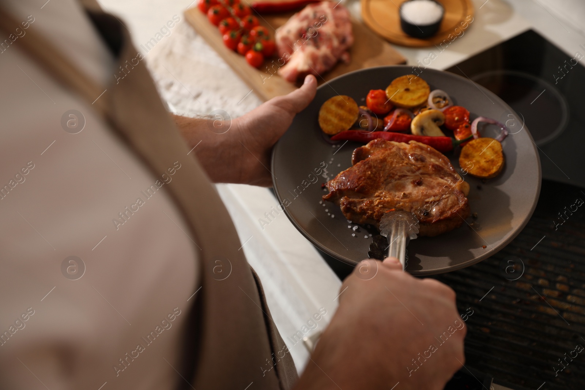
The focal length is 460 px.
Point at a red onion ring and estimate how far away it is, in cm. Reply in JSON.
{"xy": [491, 122], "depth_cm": 48.2}
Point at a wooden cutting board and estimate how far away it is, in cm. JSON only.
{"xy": [267, 72], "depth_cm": 65.3}
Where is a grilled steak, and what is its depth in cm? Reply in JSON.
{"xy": [401, 186], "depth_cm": 45.3}
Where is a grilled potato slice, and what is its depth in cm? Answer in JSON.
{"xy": [482, 158], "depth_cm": 46.3}
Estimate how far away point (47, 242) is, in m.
0.219
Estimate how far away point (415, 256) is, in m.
0.421
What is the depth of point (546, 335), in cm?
40.1
